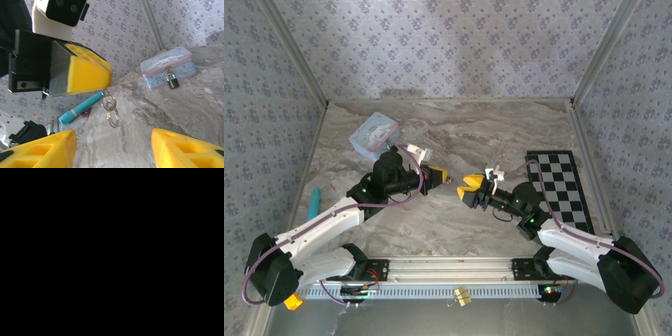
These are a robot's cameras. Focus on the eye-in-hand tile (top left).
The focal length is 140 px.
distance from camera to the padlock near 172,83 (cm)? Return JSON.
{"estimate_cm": 45.4}
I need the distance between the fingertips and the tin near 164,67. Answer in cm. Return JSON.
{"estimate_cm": 40.7}
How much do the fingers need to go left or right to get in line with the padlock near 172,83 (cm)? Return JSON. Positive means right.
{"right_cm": 19.7}
